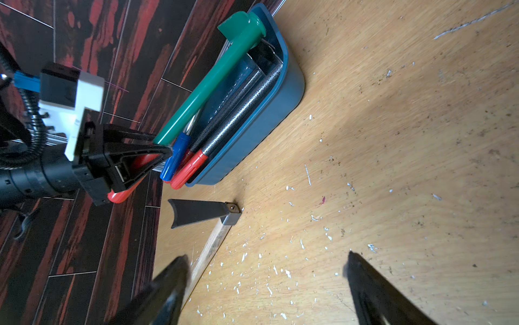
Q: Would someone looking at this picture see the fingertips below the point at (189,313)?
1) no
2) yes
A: 1
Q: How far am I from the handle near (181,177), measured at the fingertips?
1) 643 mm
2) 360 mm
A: 2
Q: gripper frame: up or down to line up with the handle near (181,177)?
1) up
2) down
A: 2
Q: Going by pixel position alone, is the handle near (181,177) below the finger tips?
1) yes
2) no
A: 2
